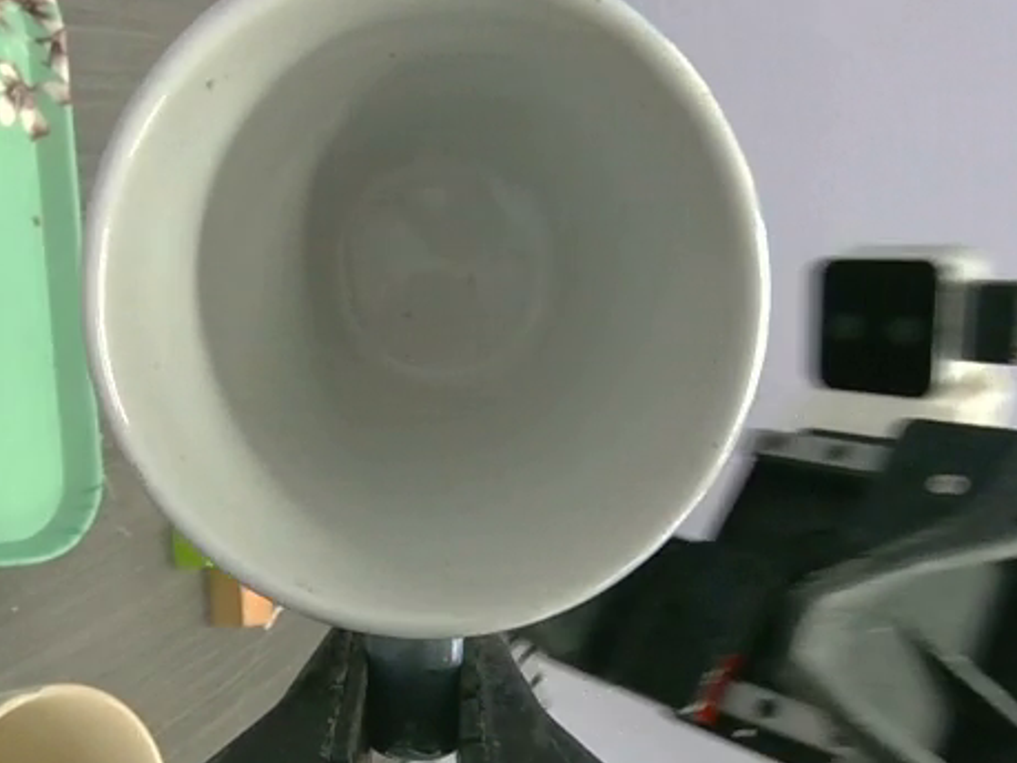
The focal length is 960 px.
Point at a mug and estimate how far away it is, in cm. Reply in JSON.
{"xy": [426, 265], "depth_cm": 13.9}
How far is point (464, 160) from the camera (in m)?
0.13
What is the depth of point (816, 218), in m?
0.67
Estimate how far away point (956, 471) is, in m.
0.24
